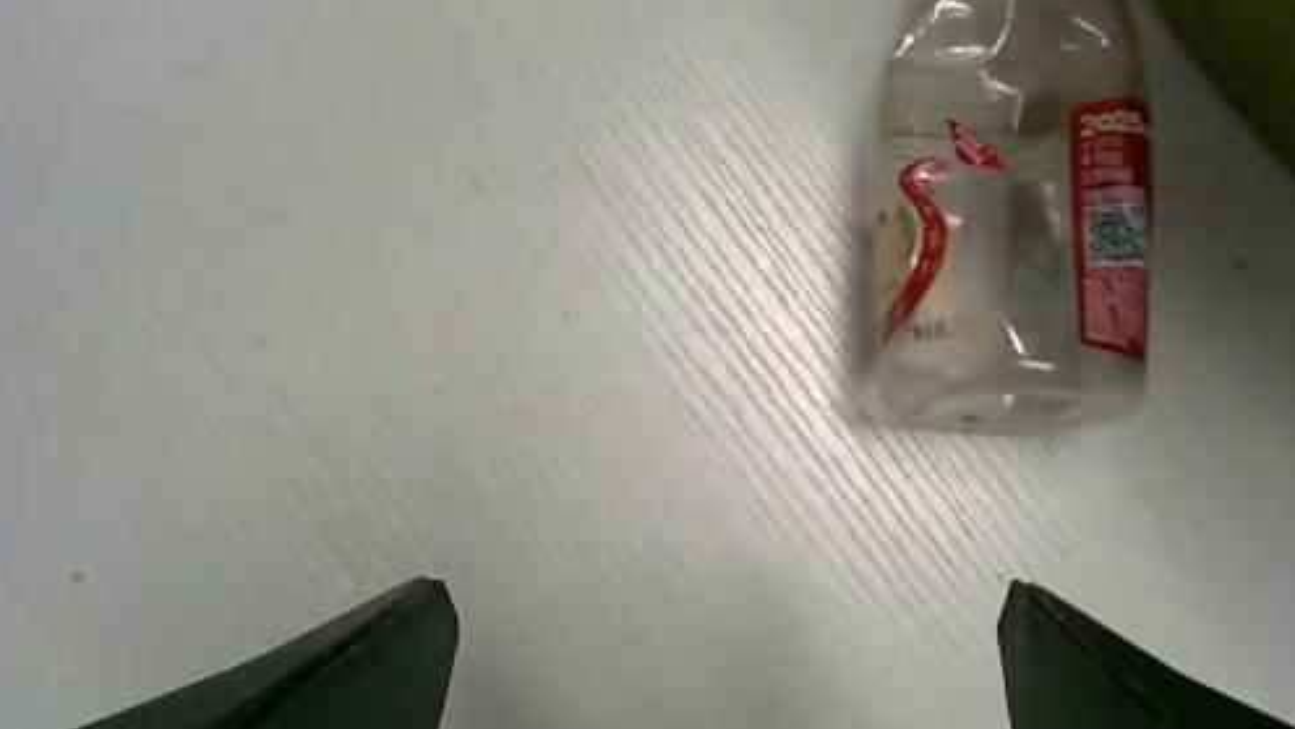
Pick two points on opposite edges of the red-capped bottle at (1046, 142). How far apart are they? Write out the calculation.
Physical size ≈ 5.7 cm
Endpoints: (879, 137), (1153, 146)
Size in pixels = √((1153 − 879)² + (146 − 137)²) = 274 px
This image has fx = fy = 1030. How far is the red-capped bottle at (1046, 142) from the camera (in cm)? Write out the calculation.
Distance from the camera = focal length × physical size ÷ size in pixels = 1030 × 5.7 ÷ 274 = 21.4 cm
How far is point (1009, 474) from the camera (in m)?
0.254
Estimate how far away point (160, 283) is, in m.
0.240
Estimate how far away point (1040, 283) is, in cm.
21.0
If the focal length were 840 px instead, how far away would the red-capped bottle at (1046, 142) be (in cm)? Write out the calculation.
Distance from the camera = focal length × physical size ÷ size in pixels = 840 × 5.7 ÷ 274 = 17.5 cm
